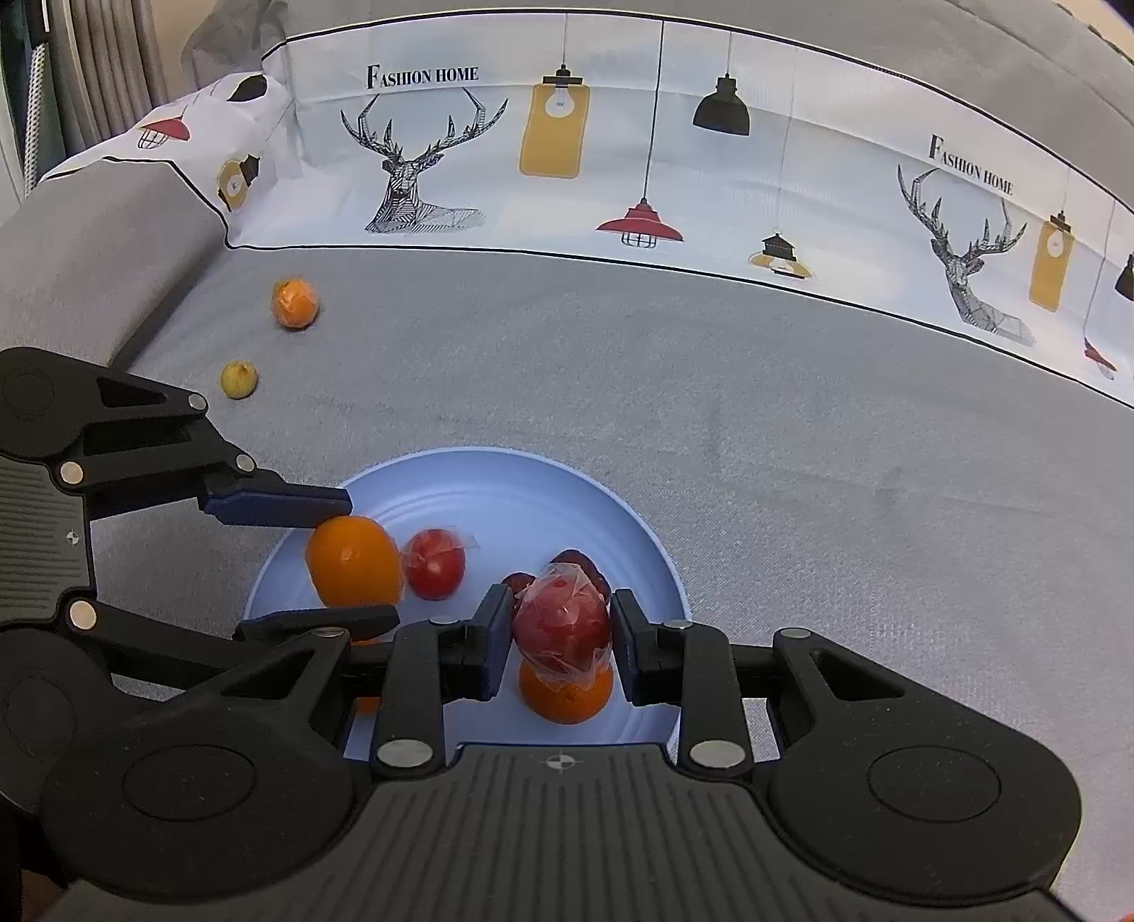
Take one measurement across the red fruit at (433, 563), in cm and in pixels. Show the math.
Real size ≈ 3.3 cm
Edge pixels: (433, 528), (433, 600)
Size in the image = 600 − 528 = 72 px
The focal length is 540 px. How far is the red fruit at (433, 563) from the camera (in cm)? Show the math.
Depth = focal length × real size ÷ size in the image = 540 × 3.3 ÷ 72 = 24.8 cm
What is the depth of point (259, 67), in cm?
45.9
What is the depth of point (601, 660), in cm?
13.5
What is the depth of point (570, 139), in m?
0.46
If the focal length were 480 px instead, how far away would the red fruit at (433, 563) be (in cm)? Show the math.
Depth = focal length × real size ÷ size in the image = 480 × 3.3 ÷ 72 = 22.0 cm
